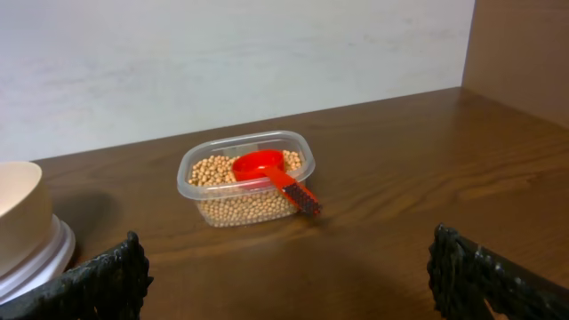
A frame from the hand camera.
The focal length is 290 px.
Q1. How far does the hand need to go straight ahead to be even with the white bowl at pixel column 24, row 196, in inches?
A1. Estimated 6.1 in.

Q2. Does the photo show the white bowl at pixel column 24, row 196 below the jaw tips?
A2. No.

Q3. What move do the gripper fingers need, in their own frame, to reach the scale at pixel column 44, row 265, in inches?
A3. About 9.7 in to the left, 6.0 in down and 5.9 in forward.

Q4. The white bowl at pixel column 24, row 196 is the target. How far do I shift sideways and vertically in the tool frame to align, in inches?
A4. To line the gripper up with the white bowl at pixel column 24, row 196 in its own frame, it should move 9.6 in to the left and 2.9 in down.

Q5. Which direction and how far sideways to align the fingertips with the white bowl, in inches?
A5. 9.6 in to the left to line up with the white bowl.

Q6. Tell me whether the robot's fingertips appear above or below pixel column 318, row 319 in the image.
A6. In the image, the robot's fingertips are above pixel column 318, row 319.

